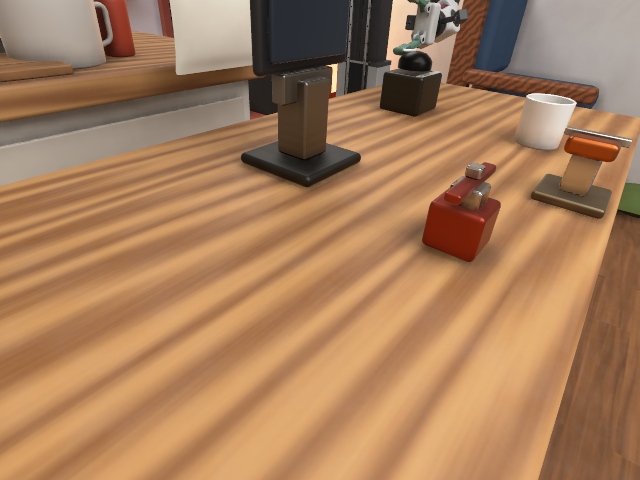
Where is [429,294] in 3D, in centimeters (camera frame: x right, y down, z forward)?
(10.3, 5.1, 36.8)

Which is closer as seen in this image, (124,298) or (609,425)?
(124,298)

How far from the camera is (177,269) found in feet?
1.254

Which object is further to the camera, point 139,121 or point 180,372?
point 139,121

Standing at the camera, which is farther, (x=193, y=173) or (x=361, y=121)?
(x=361, y=121)

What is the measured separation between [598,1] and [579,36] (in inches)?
7.80

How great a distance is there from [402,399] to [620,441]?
1.360 meters

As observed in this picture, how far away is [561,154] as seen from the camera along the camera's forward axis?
72.0 cm

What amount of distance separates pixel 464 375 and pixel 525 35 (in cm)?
313.6

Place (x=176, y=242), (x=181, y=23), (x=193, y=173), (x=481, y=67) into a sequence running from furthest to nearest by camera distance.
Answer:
(x=481, y=67) → (x=181, y=23) → (x=193, y=173) → (x=176, y=242)

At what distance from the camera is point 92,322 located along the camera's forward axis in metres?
0.319

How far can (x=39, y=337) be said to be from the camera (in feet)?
0.995

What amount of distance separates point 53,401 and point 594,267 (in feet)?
1.660

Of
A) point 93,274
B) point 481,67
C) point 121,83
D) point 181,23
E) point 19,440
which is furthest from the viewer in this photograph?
point 481,67

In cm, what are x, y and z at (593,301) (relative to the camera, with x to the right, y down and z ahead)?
(122.4, 27.5, 174.7)

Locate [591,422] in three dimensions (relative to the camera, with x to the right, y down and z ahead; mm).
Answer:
(865, 582, 1244)

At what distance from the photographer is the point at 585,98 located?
2.073 meters

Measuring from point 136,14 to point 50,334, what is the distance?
3.689 metres

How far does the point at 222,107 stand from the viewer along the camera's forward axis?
1.071 metres

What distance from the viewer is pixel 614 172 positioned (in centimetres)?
65.6

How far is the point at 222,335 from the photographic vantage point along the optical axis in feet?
1.029

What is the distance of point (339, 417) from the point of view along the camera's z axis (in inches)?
10.18

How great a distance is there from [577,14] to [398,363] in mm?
3106
